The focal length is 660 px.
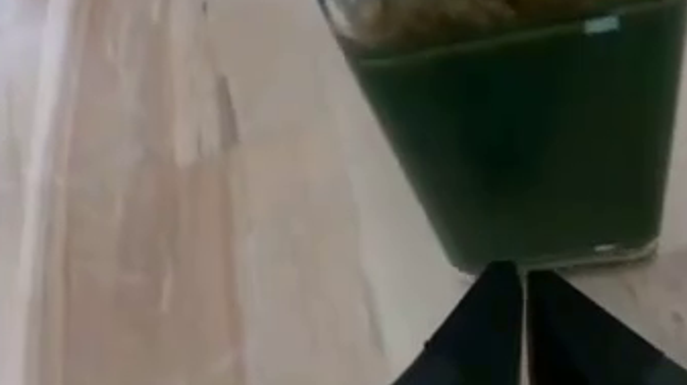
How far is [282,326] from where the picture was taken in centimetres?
14.8

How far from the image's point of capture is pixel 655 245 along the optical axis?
0.122 m

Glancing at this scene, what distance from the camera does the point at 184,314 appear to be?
0.519 ft

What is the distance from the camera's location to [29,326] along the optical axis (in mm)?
172

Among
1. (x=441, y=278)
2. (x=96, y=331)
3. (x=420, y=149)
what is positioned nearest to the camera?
(x=420, y=149)

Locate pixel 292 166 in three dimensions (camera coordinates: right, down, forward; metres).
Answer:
(-0.012, -0.007, 0.170)

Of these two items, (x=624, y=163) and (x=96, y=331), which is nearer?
(x=624, y=163)

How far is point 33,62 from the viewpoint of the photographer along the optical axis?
228 millimetres

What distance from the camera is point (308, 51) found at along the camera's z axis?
189 millimetres

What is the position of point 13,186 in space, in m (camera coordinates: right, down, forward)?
(-0.089, -0.002, 0.199)

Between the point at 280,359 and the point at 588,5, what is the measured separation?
10.0 centimetres

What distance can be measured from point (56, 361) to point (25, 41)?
0.389ft

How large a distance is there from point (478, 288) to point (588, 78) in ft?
0.109

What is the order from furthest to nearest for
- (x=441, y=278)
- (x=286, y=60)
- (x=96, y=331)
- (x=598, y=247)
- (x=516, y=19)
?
(x=286, y=60) > (x=96, y=331) > (x=441, y=278) > (x=598, y=247) > (x=516, y=19)

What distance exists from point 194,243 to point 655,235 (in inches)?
4.20

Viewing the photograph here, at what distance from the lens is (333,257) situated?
152mm

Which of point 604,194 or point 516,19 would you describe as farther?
point 604,194

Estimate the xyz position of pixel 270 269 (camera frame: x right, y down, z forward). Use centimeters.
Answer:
(-1.6, 1.8, 15.6)

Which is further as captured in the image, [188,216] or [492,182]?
[188,216]

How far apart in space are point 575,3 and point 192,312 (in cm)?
11.5

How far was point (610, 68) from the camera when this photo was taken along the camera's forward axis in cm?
8.0

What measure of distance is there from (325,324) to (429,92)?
0.073m

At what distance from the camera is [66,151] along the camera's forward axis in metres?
0.200
